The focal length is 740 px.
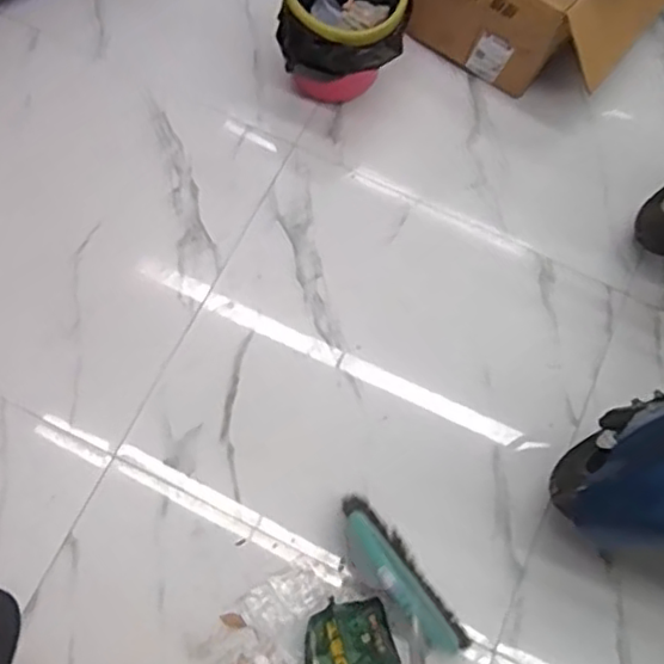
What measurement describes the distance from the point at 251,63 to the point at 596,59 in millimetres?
741

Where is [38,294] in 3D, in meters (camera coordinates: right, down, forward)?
(-0.599, -0.077, 1.478)

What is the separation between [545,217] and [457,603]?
81.0cm

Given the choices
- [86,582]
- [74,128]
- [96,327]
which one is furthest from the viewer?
[74,128]

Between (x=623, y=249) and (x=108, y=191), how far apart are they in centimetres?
109.0

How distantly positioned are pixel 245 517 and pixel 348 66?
90.0 cm

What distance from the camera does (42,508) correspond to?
1.321m

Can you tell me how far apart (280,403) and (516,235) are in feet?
2.011

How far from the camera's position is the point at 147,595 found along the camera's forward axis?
1.298 meters

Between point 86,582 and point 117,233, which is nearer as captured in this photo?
point 86,582

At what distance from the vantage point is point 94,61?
166.0 cm

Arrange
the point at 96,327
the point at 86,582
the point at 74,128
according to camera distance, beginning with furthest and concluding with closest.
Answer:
the point at 74,128 > the point at 96,327 > the point at 86,582

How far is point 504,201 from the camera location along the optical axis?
1622mm

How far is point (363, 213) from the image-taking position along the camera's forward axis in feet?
5.213

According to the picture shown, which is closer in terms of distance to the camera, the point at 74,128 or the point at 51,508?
the point at 51,508

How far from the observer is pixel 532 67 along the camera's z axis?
1.641 meters

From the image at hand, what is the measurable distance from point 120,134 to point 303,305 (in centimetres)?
57.5

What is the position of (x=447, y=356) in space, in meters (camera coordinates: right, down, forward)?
(0.228, 0.049, 1.498)

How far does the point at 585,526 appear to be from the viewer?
1.191 metres

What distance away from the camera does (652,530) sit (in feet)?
3.680

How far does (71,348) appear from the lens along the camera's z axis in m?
1.442

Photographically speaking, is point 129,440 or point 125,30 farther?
point 125,30

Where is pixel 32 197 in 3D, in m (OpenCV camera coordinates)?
(-0.642, -0.288, 1.556)
